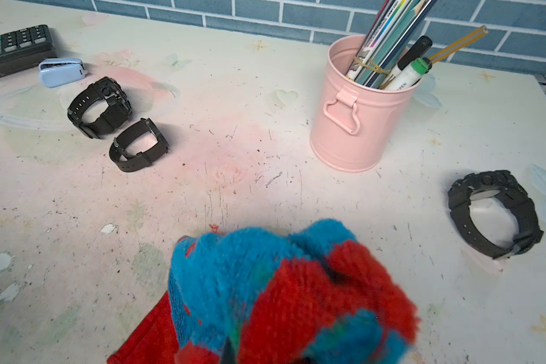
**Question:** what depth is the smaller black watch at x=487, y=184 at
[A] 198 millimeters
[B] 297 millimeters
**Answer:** B

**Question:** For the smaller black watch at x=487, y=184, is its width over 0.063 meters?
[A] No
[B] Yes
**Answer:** B

